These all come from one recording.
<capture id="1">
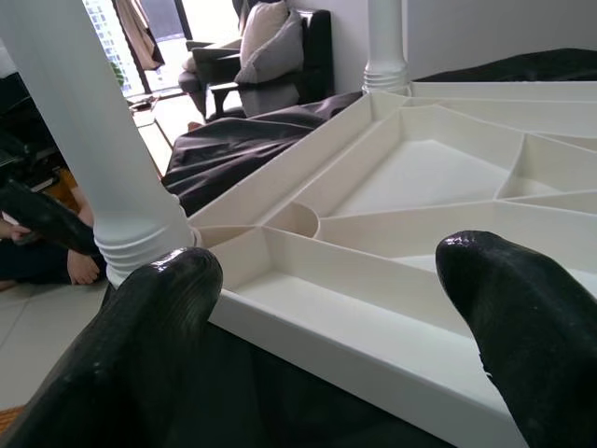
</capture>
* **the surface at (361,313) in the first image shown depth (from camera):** 0.185 metres
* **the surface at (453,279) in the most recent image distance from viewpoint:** 0.095 metres
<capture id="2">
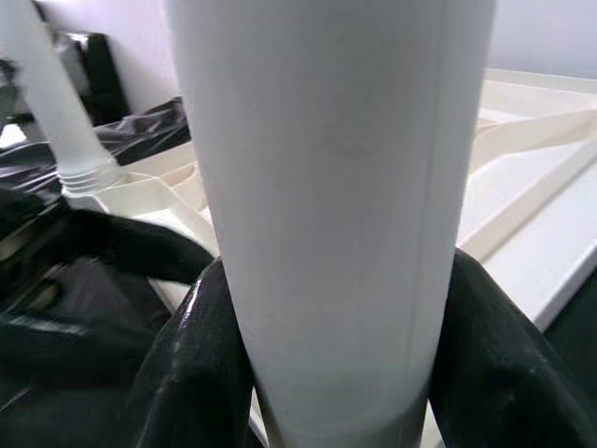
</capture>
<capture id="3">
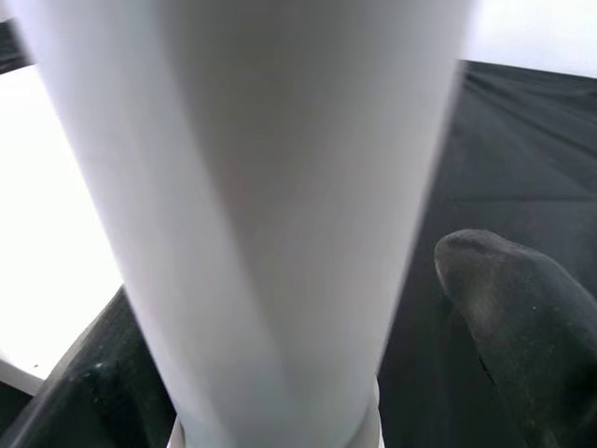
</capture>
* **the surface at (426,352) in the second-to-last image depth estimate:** 0.060 metres
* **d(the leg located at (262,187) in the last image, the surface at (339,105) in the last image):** 0.017 metres
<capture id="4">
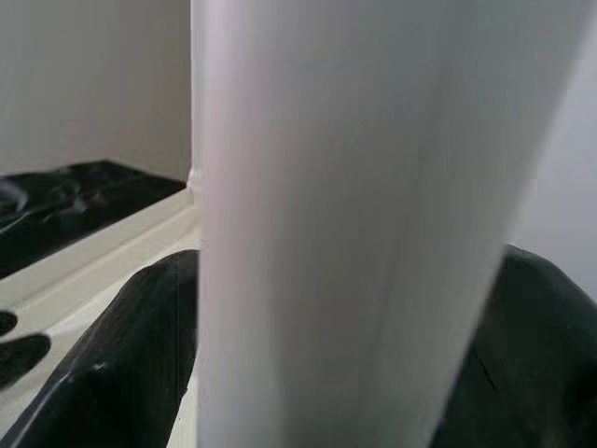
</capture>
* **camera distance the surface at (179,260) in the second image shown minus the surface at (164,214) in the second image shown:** -0.166 metres
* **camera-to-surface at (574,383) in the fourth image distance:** 0.060 metres
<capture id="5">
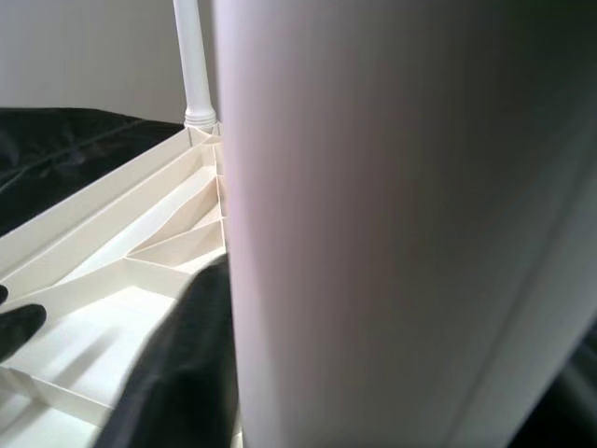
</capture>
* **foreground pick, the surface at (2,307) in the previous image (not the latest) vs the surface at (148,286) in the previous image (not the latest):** the surface at (148,286) in the previous image (not the latest)
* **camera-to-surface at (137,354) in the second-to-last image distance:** 0.061 metres
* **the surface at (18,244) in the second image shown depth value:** 0.139 metres
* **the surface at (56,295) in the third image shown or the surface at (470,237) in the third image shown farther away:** the surface at (56,295) in the third image shown
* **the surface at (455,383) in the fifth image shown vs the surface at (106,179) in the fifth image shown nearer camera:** the surface at (455,383) in the fifth image shown
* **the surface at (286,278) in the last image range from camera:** 0.062 metres
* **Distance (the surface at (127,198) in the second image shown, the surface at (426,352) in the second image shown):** 0.306 metres
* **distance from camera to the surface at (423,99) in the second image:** 0.047 metres
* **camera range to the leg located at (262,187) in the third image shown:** 0.046 metres
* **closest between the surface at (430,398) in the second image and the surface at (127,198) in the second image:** the surface at (430,398) in the second image
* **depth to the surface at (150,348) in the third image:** 0.062 metres
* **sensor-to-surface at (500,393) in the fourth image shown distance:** 0.073 metres
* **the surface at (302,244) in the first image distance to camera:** 0.206 metres
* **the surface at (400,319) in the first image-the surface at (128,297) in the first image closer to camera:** the surface at (128,297) in the first image
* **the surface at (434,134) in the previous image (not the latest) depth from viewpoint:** 0.052 metres
